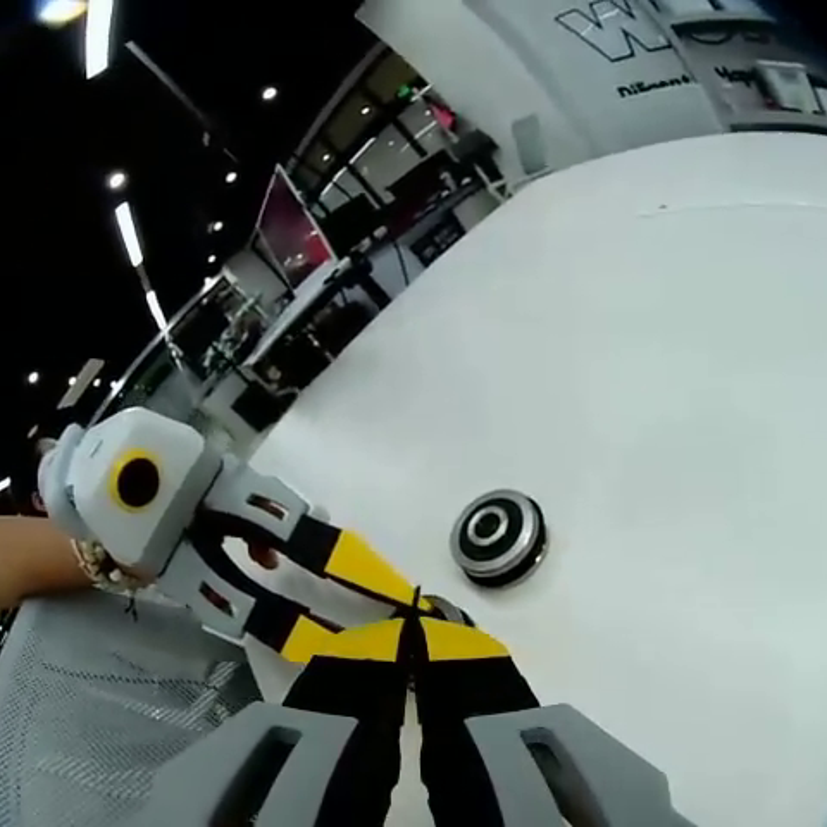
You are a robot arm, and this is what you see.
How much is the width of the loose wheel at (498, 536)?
approx. 4.2 centimetres

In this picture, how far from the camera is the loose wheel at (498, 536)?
approx. 14.5 centimetres

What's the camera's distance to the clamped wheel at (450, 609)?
approx. 14.2 centimetres

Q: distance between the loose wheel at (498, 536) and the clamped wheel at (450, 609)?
approx. 3.7 centimetres

